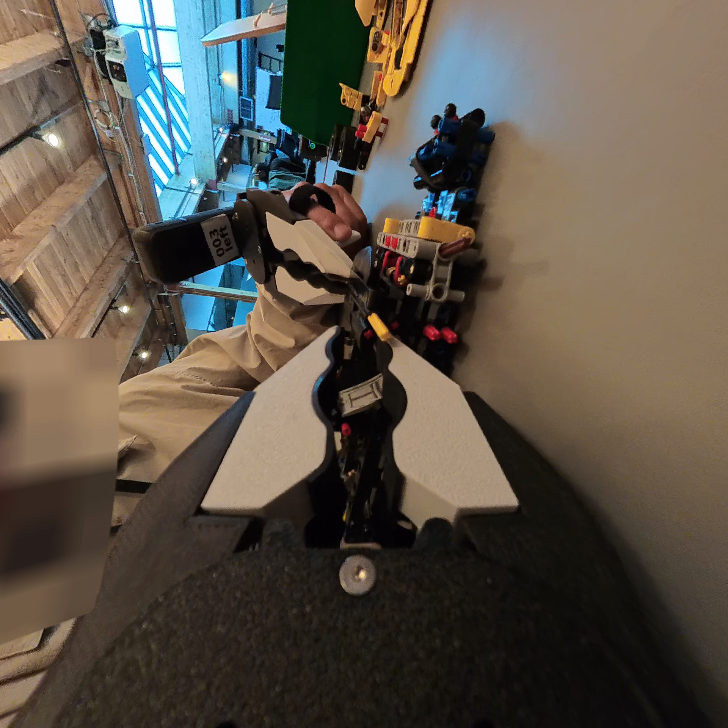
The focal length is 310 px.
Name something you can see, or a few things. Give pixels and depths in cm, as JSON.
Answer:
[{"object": "yellow pin", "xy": [379, 327], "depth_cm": 12.3}]

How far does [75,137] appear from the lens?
385.6 cm

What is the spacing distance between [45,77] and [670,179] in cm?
575.5

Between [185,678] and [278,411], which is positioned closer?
[185,678]

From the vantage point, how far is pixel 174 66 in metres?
4.950

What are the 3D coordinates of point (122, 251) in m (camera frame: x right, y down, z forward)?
(-3.831, -1.788, 4.841)

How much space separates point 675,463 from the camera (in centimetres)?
6.4

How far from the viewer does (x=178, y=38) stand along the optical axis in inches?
182.66

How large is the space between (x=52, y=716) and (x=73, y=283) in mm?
5609

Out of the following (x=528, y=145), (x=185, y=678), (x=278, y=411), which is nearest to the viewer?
(x=185, y=678)

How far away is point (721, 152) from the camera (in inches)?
2.41

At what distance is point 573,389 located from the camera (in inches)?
3.41

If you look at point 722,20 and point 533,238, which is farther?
point 533,238

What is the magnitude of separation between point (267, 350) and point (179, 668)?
17.80 inches

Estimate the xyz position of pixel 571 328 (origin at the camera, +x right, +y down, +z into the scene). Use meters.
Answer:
(0.060, -0.010, 0.089)

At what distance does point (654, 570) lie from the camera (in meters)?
0.065

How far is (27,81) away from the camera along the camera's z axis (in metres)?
3.170

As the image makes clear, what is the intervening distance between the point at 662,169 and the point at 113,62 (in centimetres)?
537.1
